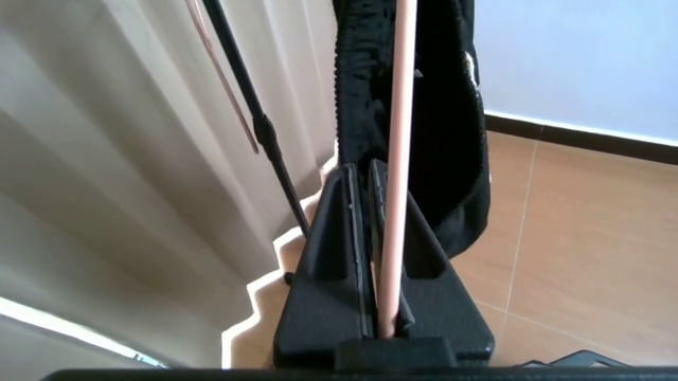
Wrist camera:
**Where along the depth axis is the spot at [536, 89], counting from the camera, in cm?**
140.5

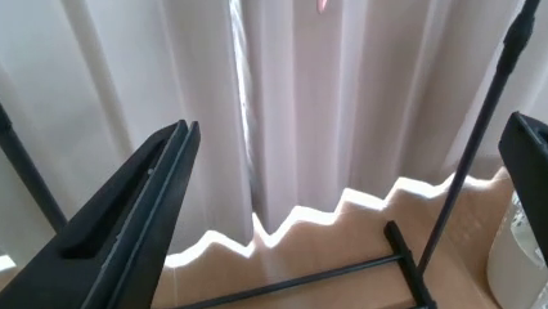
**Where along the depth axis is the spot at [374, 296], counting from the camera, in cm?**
114.9

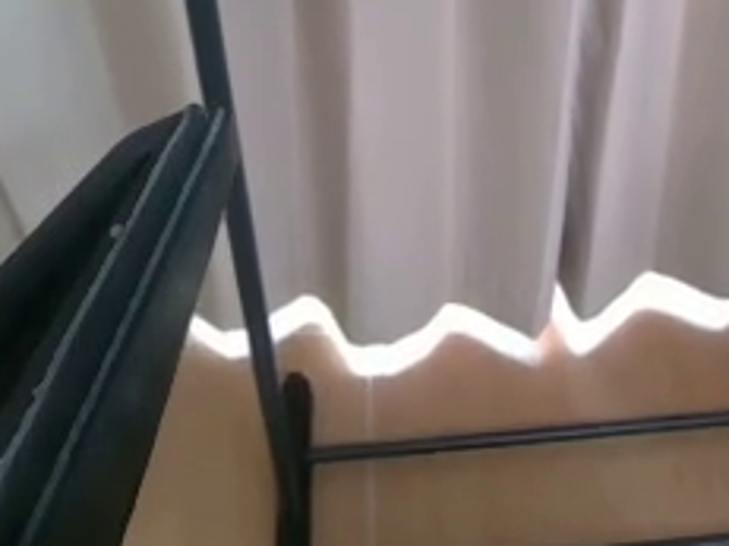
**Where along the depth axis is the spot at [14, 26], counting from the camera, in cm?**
106.8

